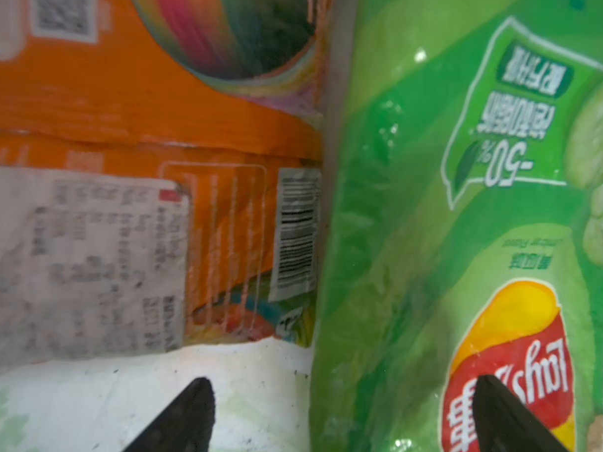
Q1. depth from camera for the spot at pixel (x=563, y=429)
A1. 12.1 cm

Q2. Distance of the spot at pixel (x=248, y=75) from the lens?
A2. 8.2 cm

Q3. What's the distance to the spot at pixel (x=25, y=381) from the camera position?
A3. 11.5 cm

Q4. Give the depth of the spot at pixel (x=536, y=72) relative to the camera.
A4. 6.8 cm

